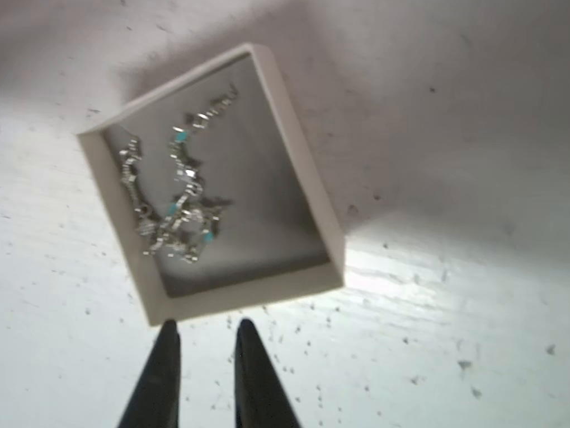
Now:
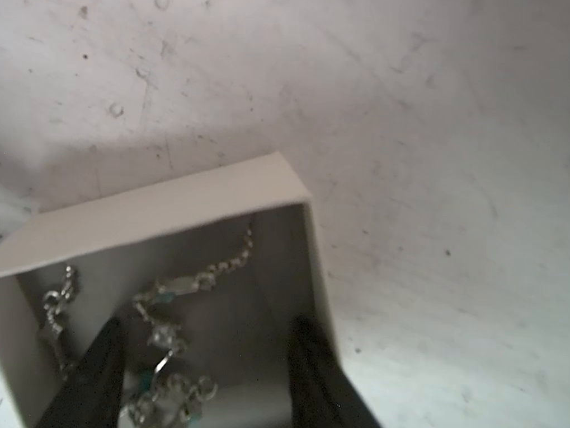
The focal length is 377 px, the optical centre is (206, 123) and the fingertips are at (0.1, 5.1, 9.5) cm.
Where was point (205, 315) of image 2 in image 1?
[216, 163]
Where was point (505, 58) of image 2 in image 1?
out of view
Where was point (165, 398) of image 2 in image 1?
[190, 222]
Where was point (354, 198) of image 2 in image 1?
[330, 66]
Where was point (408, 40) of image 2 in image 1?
out of view
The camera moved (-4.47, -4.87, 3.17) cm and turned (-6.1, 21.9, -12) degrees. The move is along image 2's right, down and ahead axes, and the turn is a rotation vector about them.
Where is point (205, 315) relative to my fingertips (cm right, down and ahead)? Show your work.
Match in image 1: (216, 163)
Lens distortion: small
Without the rotation = (216, 163) rotated by (6.1, -21.9, 12) degrees = (62, 109)
Shift in y = 109 - 315 = -206 px
Pixels from centre = 109 - 123 = -14 px
Depth = (focal length · move down - pixels from centre · move ahead) / shift = (377 · (-4.87) - (-14) · 3.17) / (-206) = (-1835.99 - (-44.38)) / (-206) = -1791.61 / (-206) = 8.7 cm
Right of the camera ≈ 0.0 cm
Down from the camera ≈ 4.1 cm
Offset = (right, down, depth) - fingertips = (0.0, 4.1, 8.7) - (0.1, 5.1, 9.5) = (-0.1, -1.0, -0.8) cm
Between the fingers? maybe
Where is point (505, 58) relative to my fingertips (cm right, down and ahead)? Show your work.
Match in image 1: out of view, so can't triangulate
Depth by eye ≈ 9.8 cm
Right of the camera = (x - centre x) · depth / focal length = (505 - 206) · 9.8 / 377 = 7.8 cm
Down from the camera = (y - centre y) · depth / focal length = (58 - 123) · 9.8 / 377 = -1.7 cm
Offset = (right, down, depth) - fingertips = (7.8, -1.7, 9.8) - (0.1, 5.1, 9.5) = (7.7, -6.8, 0.3) cm
Between the fingers? no
